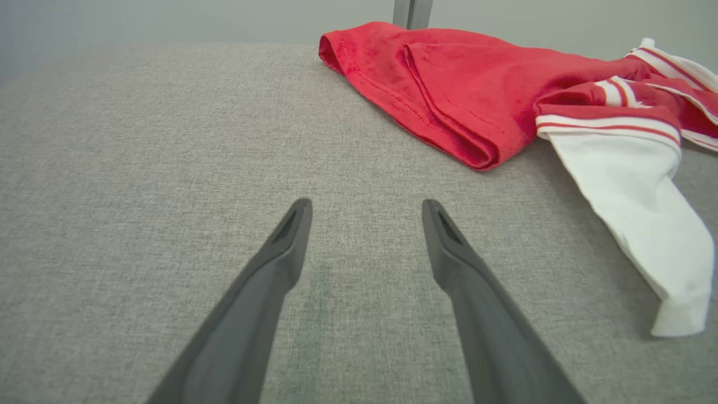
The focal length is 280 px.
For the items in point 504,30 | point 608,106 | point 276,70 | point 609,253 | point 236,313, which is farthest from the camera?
point 504,30

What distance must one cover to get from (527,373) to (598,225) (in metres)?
0.143

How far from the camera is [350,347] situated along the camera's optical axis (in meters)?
0.110

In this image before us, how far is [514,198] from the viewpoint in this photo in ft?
0.527

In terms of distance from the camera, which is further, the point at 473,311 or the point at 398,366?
the point at 398,366

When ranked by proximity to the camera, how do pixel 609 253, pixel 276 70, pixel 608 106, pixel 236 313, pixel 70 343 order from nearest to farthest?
pixel 236 313 → pixel 70 343 → pixel 609 253 → pixel 608 106 → pixel 276 70

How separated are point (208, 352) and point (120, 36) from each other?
30.98 inches

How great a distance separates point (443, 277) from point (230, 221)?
0.113 metres

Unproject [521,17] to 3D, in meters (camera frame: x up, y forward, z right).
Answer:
(0.378, 0.582, 0.352)

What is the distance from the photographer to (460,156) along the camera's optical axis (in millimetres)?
176

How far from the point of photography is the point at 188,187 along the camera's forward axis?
0.515 ft

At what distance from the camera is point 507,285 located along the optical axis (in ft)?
0.419

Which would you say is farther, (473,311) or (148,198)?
(148,198)

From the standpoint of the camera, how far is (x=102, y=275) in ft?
0.400

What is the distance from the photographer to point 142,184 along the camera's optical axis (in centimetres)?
15.7

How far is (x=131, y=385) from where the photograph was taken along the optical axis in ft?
0.319

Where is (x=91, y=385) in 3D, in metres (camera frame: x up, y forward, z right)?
(-0.076, 0.096, -0.104)

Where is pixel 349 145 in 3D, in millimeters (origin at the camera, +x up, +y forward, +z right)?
(31, 186, -7)

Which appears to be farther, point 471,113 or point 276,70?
point 276,70

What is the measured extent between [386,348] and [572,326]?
8.5 centimetres

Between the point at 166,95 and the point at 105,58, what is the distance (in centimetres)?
15.4

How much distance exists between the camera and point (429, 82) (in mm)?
202

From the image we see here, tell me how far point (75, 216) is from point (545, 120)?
278 mm
